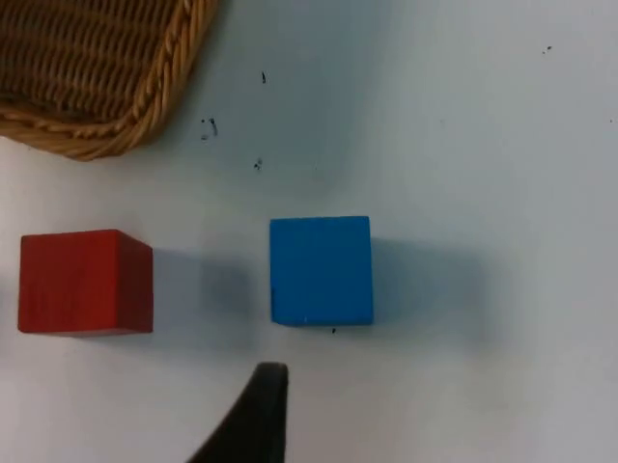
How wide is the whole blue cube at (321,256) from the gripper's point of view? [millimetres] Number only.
48

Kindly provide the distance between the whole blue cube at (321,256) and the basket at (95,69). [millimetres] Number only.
195

